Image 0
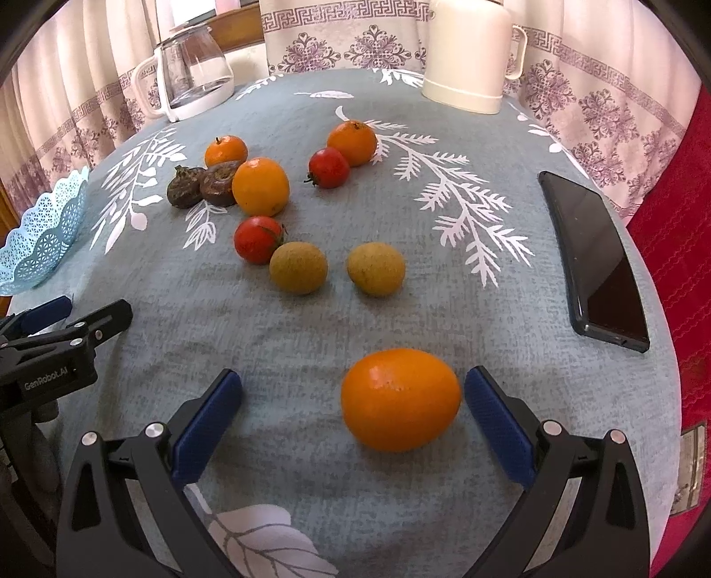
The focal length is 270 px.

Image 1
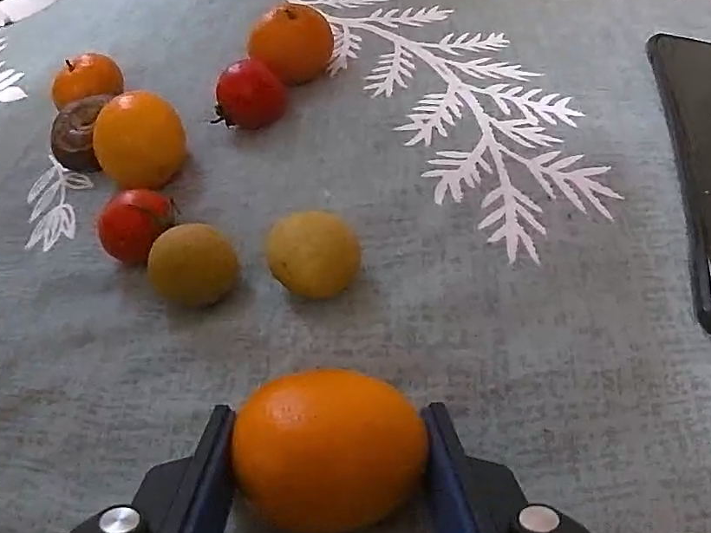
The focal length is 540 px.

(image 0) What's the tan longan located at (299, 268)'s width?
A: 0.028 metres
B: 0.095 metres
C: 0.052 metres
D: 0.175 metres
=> A
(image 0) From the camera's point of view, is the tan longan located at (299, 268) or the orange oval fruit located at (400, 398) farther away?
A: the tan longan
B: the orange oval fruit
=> A
